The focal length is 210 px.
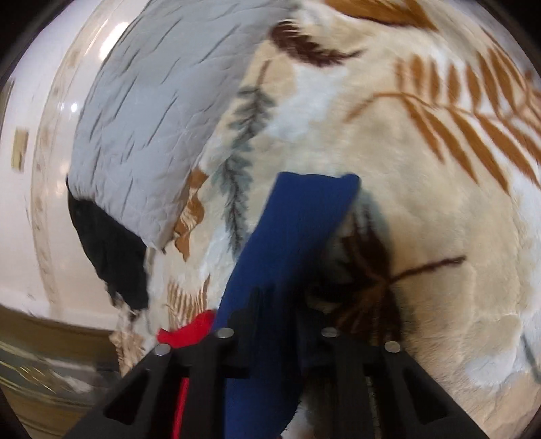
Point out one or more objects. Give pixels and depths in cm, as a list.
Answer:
- grey pillow (152, 111): 21.9 cm

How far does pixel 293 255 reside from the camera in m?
0.126

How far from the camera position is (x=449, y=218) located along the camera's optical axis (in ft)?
0.250

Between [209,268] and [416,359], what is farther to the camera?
[209,268]

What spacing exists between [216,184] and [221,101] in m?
0.118

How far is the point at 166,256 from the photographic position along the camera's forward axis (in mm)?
334

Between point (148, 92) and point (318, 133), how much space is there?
273 millimetres

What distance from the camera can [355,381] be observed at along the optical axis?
52 mm

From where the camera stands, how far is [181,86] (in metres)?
0.205

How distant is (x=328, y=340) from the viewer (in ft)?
0.239

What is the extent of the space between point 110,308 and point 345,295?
56.46 inches

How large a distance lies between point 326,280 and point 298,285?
1.8cm

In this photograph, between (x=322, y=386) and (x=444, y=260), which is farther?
(x=322, y=386)

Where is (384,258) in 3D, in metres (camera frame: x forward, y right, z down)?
(0.100, 0.059, 0.011)

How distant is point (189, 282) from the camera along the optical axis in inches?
10.26

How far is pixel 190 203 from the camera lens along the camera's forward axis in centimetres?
27.4

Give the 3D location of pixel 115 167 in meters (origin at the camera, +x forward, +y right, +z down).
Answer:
(0.253, -0.263, -0.117)

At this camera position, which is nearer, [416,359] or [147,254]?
[416,359]
